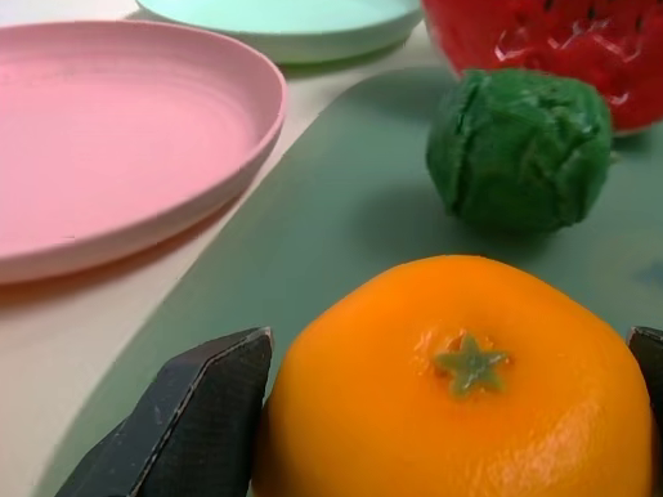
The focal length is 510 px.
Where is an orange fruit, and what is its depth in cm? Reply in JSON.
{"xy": [461, 442], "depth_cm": 6.9}
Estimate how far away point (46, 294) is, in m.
0.17
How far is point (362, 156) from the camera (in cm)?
22.7
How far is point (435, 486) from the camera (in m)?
0.07
